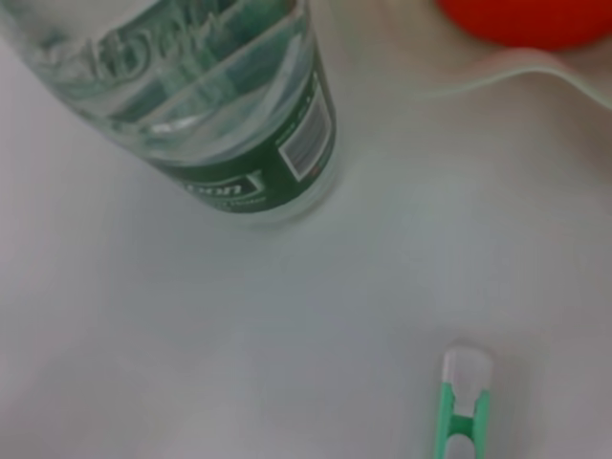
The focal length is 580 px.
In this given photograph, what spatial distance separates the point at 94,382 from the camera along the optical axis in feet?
0.70

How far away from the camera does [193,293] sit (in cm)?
21.4

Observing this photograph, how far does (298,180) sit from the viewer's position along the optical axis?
173 mm

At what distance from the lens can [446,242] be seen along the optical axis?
0.20 meters

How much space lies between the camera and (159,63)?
0.10 meters

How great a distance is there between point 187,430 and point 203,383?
17mm

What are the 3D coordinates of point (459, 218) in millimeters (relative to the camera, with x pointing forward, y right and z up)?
(206, 52, 4)

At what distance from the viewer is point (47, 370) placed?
21.6 cm

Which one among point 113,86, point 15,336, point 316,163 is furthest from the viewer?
point 15,336

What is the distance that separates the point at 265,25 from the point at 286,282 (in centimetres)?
11.3

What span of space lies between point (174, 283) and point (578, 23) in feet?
0.53

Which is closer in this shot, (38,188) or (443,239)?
(443,239)

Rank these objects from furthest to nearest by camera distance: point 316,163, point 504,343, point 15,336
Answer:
point 15,336
point 504,343
point 316,163

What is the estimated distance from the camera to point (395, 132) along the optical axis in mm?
214

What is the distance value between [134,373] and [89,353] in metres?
0.02

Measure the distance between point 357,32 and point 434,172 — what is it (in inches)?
2.47

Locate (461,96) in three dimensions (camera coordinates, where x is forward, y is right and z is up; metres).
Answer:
(0.214, 0.055, 0.050)

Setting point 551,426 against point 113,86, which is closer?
point 113,86

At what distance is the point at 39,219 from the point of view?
228 millimetres

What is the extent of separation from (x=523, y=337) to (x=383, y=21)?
4.96 inches

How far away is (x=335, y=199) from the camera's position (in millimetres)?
213

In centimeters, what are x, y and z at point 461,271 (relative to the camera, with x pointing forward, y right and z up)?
(20.2, 5.2, -1.4)

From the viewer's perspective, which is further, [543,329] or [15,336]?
[15,336]
